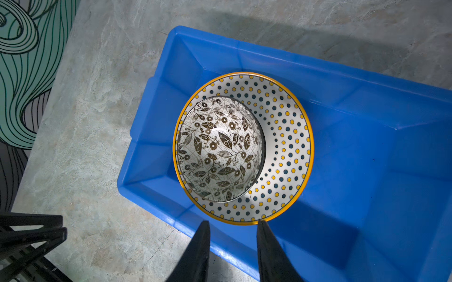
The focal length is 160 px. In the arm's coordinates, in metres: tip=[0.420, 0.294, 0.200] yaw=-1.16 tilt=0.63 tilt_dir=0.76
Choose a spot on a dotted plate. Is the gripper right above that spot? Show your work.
Dotted plate: pixel (276, 109)
Where the gripper would land: (255, 185)
Gap right in the picture ≈ 0.036 m
Gap up in the picture ≈ 0.108 m
Picture right, in the arm's axes = (cos(yaw), sin(yaw)) = (cos(-1.16), sin(-1.16)) = (0.399, -0.917)
Picture up, in the arm's axes = (-sin(yaw), cos(yaw)) = (0.917, 0.399)
Move = gap right × picture right + gap up × picture up = 0.036 × (0.399, -0.917) + 0.108 × (0.917, 0.399) = (0.113, 0.010) m
New position = tip + move = (0.420, 0.294) + (0.113, 0.010) = (0.533, 0.304) m
Distance to move = √(0.113² + 0.010²) = 0.113 m
Lined up (within 0.02 m)? 0.113 ≥ 0.02, so no
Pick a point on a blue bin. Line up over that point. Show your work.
Blue bin: pixel (366, 225)
Where the gripper would land: (255, 185)
Gap right in the picture ≈ 0.155 m
Gap up in the picture ≈ -0.051 m
Picture right, in the arm's axes = (cos(yaw), sin(yaw)) = (cos(-1.16), sin(-1.16)) = (0.399, -0.917)
Picture up, in the arm's axes = (-sin(yaw), cos(yaw)) = (0.917, 0.399)
Move = gap right × picture right + gap up × picture up = 0.155 × (0.399, -0.917) + (-0.051) × (0.917, 0.399) = (0.015, -0.162) m
New position = tip + move = (0.420, 0.294) + (0.015, -0.162) = (0.435, 0.132) m
Distance to move = √(0.015² + (-0.162)²) = 0.163 m
Already lined up (within 0.02 m)? 0.163 ≥ 0.02, so no
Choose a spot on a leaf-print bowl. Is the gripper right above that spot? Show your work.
Leaf-print bowl: pixel (220, 155)
Where the gripper would land: (255, 185)
Gap right in the picture ≈ -0.048 m
Gap up in the picture ≈ 0.044 m
Picture right, in the arm's axes = (cos(yaw), sin(yaw)) = (cos(-1.16), sin(-1.16)) = (0.399, -0.917)
Picture up, in the arm's axes = (-sin(yaw), cos(yaw)) = (0.917, 0.399)
Move = gap right × picture right + gap up × picture up = -0.048 × (0.399, -0.917) + 0.044 × (0.917, 0.399) = (0.021, 0.062) m
New position = tip + move = (0.420, 0.294) + (0.021, 0.062) = (0.441, 0.356) m
Distance to move = √(0.021² + 0.062²) = 0.065 m
Lined up (within 0.02 m)? 0.065 ≥ 0.02, so no
